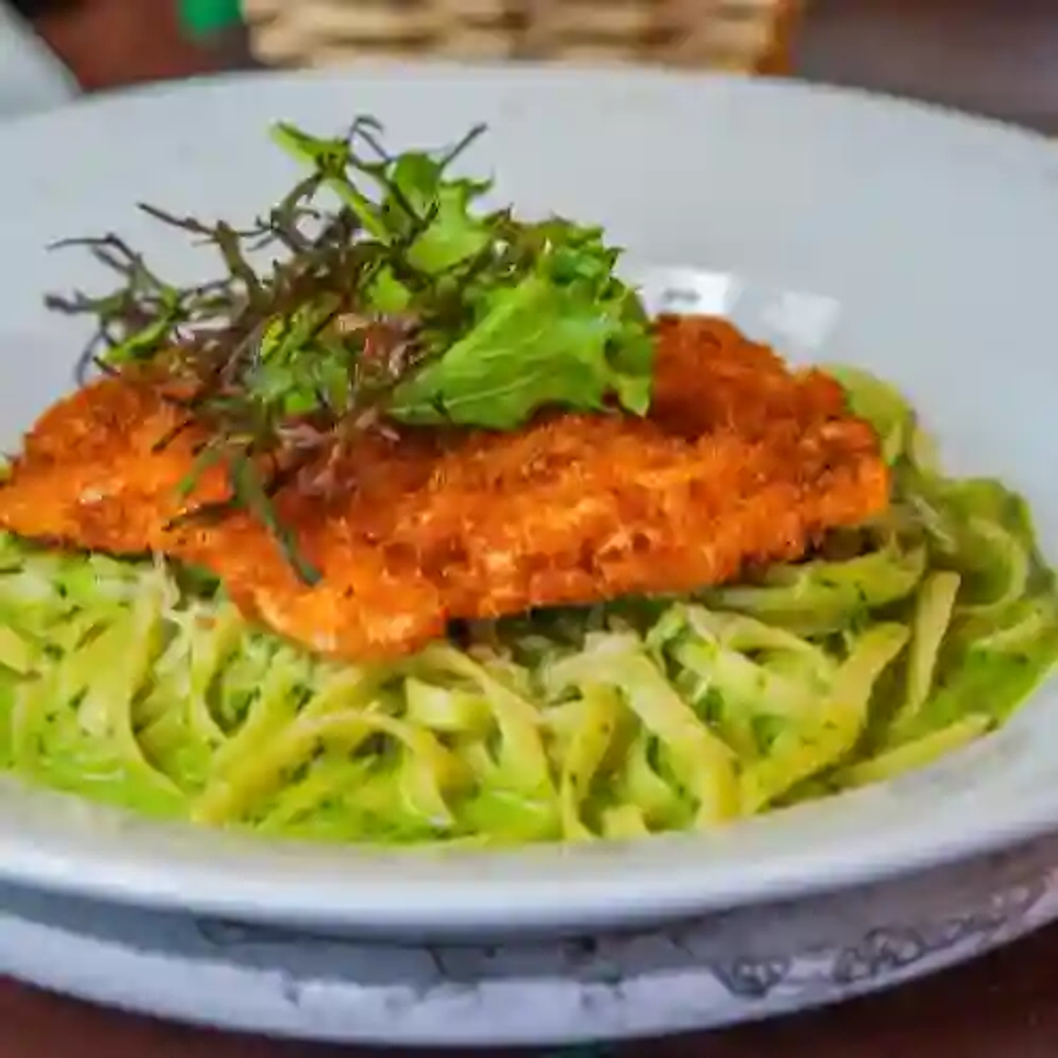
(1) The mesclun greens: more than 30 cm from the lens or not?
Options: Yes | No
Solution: Yes
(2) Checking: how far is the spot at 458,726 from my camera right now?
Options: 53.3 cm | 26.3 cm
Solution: 53.3 cm
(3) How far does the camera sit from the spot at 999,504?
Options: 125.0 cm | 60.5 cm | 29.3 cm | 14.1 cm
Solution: 60.5 cm
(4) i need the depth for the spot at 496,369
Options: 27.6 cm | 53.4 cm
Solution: 53.4 cm
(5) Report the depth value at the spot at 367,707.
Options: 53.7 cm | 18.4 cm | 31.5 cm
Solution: 53.7 cm
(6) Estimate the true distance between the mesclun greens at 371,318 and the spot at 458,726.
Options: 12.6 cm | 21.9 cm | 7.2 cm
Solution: 7.2 cm
